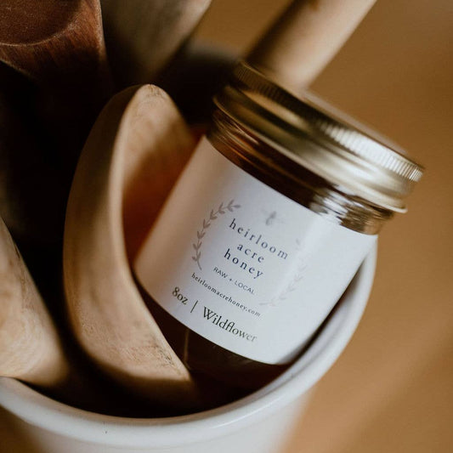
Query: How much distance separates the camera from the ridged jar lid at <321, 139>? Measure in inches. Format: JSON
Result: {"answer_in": 10.8}
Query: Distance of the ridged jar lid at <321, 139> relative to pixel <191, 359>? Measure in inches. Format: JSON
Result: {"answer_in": 3.6}
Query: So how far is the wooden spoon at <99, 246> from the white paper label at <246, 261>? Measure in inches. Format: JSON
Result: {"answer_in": 1.9}
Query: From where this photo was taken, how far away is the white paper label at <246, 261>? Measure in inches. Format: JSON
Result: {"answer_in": 11.0}
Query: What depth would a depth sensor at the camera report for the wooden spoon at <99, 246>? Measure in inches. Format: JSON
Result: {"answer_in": 10.5}
